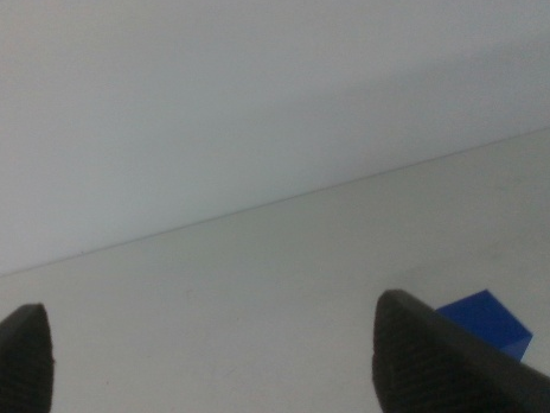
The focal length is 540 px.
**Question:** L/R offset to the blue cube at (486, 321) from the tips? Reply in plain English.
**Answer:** The side-to-side move that centers the gripper on the blue cube at (486, 321) is 22.8 cm right.

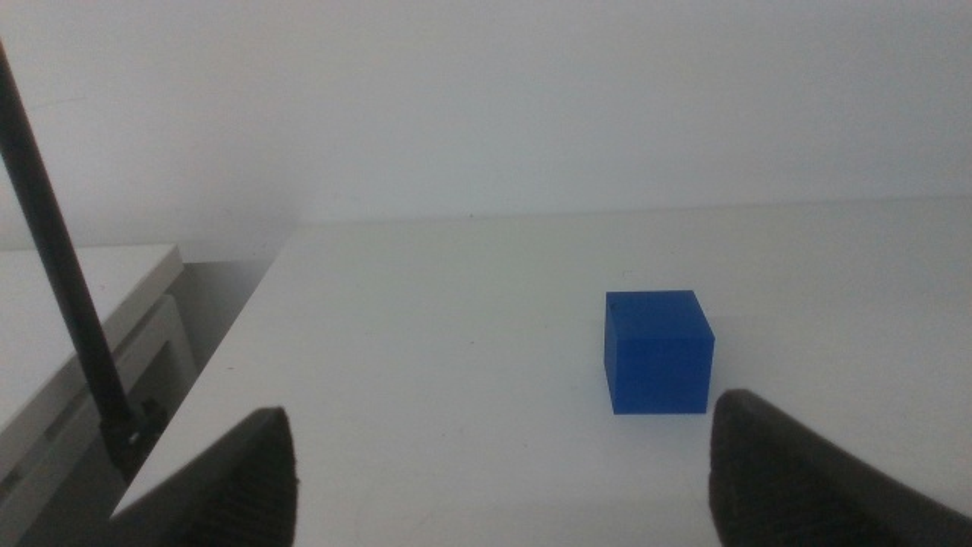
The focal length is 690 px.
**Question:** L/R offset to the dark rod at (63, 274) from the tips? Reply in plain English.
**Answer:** The side-to-side move that centers the gripper on the dark rod at (63, 274) is 26.0 cm left.

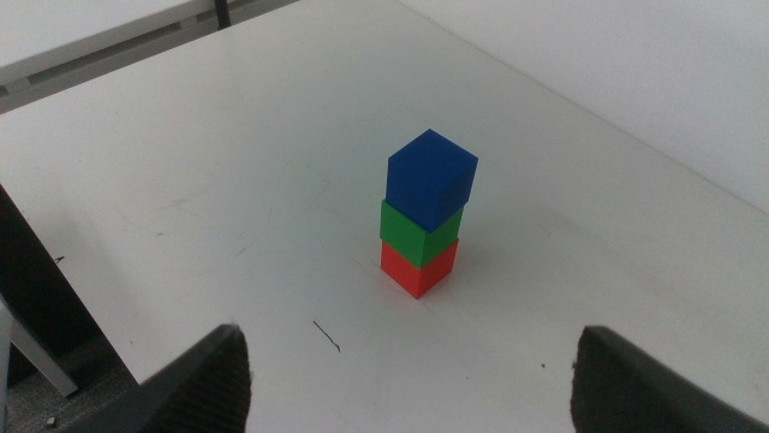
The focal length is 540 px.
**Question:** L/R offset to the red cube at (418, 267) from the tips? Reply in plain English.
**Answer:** The side-to-side move that centers the gripper on the red cube at (418, 267) is 2.2 cm right.

